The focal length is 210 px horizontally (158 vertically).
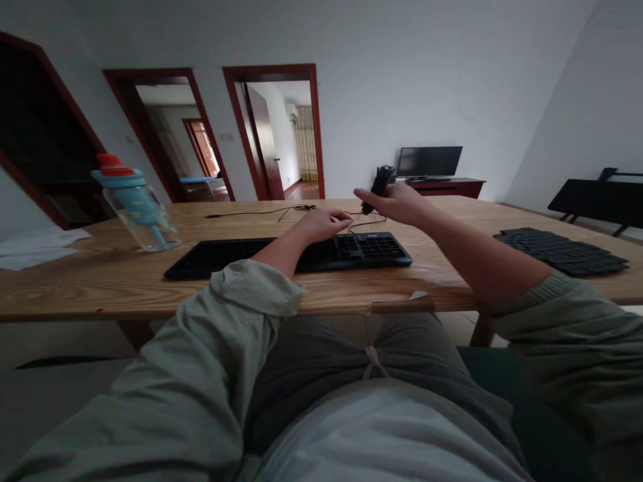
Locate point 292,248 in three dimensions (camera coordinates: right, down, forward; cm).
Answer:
(-4.3, 1.6, 31.6)

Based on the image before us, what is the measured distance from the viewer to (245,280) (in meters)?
0.238

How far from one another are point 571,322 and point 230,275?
1.106 feet

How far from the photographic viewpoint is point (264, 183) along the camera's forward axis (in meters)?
2.863

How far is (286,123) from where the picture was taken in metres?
4.507

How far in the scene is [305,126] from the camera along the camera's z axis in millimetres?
5151

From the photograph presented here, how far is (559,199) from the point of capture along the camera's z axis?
1932 mm

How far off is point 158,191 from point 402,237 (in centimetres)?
326.5

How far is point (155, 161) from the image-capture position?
2717 mm

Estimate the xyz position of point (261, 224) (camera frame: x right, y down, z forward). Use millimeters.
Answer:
(-175, -64, 622)

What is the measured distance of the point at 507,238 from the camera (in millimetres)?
416

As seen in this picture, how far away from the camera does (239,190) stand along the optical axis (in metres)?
2.824

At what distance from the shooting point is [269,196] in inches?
121.29

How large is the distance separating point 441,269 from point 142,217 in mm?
572

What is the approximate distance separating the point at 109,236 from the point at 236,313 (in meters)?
0.617

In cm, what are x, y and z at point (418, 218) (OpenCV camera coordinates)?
(12.8, -4.0, 26.3)

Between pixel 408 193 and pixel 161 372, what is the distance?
0.370 meters

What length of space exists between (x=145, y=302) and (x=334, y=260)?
289 mm
